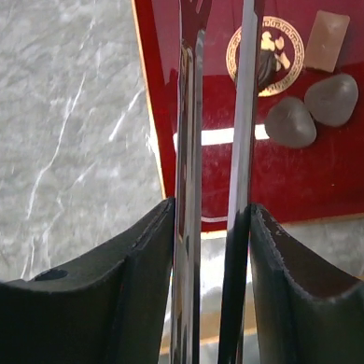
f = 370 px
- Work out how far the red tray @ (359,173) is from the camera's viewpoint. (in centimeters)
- The camera is 24.8 centimeters from the red tray @ (359,173).
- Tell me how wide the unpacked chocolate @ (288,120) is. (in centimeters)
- Approximately 3.0 centimeters.
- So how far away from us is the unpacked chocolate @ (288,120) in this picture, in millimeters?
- I'd estimate 236 millimeters.
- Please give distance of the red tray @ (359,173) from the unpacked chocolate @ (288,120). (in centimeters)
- Roughly 6.2 centimeters.
